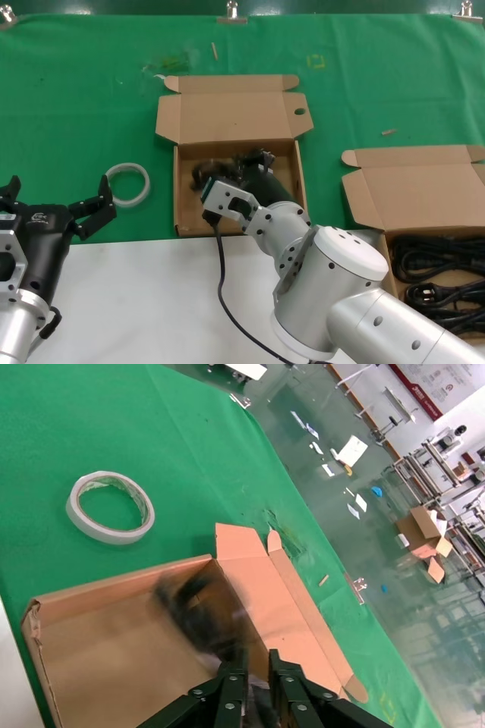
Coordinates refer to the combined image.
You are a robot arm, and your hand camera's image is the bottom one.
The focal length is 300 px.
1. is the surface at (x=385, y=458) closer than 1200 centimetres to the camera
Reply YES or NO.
YES
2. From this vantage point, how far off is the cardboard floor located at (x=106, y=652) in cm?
25.5
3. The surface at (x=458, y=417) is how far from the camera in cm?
538.3
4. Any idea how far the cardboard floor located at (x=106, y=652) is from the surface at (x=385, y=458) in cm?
664.1
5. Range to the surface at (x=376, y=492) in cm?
435.4
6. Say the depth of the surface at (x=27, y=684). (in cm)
20.9
